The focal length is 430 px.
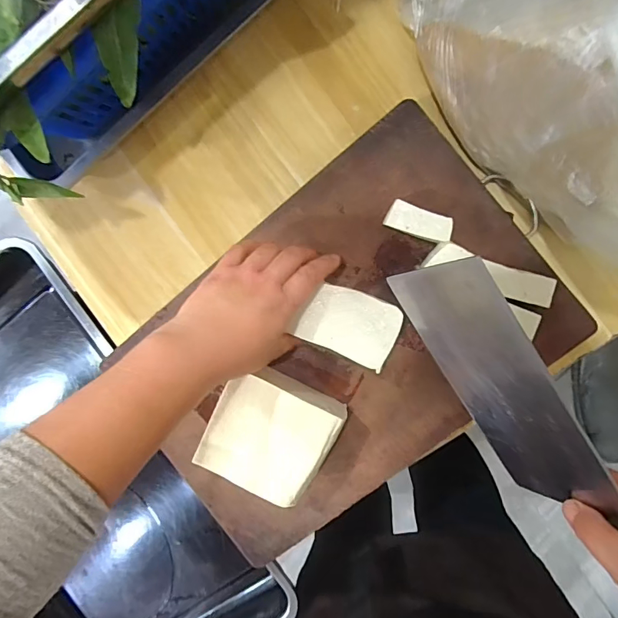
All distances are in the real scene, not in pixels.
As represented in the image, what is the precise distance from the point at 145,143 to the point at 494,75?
0.370 m

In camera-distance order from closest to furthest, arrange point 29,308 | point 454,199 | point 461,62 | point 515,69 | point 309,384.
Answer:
point 515,69, point 461,62, point 454,199, point 309,384, point 29,308

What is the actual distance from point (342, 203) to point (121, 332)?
306 mm

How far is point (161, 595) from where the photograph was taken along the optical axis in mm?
632

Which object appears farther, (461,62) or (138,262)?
(138,262)

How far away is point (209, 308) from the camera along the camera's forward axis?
0.345 metres

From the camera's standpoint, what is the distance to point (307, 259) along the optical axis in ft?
1.288

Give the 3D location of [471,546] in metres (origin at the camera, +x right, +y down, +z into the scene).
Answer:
(0.206, 0.302, 0.541)

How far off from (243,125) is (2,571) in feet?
1.420

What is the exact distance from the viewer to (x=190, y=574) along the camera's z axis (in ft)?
2.067

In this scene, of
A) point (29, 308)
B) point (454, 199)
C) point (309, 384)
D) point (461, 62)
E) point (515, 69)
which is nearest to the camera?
point (515, 69)

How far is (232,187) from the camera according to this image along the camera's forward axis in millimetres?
485

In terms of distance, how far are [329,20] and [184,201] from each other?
9.80 inches

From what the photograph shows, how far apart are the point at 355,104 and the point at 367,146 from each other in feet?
0.204

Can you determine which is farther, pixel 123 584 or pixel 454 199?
pixel 123 584

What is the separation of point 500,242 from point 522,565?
439 mm

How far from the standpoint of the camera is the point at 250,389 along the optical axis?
1.341 ft

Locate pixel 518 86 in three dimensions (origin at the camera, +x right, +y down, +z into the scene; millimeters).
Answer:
(163, -174, 332)

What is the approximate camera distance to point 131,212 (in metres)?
0.503

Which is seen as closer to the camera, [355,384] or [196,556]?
[355,384]

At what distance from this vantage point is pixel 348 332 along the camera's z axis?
1.335 ft

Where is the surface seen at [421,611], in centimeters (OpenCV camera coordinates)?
(12.8, 34.4, 48.5)

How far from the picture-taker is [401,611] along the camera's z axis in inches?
19.62
